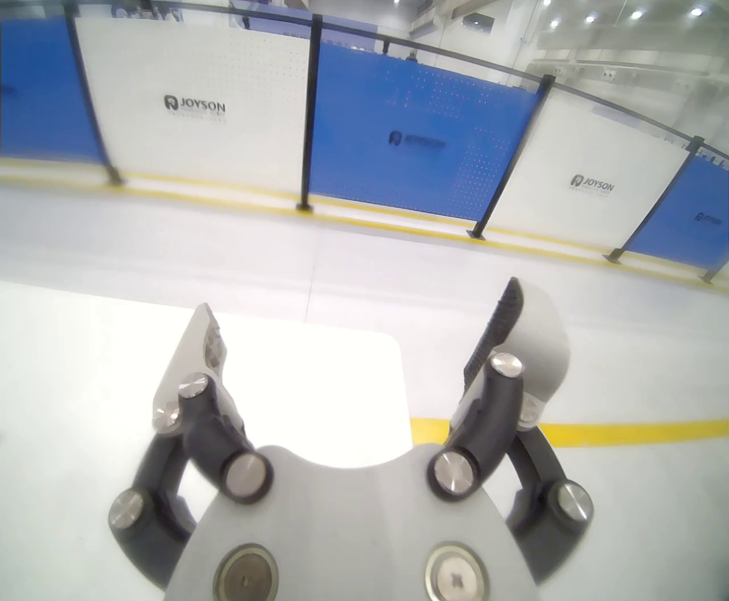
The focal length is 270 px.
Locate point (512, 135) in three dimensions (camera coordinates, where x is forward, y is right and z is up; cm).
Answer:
(180.0, 106.3, 107.0)

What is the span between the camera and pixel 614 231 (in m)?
2.276

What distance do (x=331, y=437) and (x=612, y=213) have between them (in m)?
2.967

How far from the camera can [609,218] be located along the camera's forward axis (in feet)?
7.195

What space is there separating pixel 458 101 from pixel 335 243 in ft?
3.935

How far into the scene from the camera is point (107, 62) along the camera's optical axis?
4.943ft

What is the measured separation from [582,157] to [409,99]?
135.4 cm

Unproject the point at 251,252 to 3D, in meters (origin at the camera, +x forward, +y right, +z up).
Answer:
(1.607, -0.625, 0.230)

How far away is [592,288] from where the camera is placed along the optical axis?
1937 millimetres

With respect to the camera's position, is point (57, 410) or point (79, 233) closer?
point (57, 410)

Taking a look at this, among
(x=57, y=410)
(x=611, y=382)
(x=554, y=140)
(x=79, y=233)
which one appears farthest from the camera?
(x=554, y=140)

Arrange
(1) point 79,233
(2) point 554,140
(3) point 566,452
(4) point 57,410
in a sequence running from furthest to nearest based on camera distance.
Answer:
(2) point 554,140
(1) point 79,233
(3) point 566,452
(4) point 57,410

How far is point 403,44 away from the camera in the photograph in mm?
1517

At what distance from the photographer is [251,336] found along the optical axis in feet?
1.459

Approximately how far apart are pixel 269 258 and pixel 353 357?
4.241ft

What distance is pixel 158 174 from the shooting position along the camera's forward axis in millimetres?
1995

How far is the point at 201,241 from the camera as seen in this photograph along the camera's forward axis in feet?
5.299

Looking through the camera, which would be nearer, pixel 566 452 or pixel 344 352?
pixel 344 352

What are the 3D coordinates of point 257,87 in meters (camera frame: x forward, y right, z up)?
(1.636, -0.615, 1.261)

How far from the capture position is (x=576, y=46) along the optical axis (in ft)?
6.144

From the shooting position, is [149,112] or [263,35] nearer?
[263,35]

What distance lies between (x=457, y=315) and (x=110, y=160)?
2655mm

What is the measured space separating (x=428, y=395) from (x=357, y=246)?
1.047 m
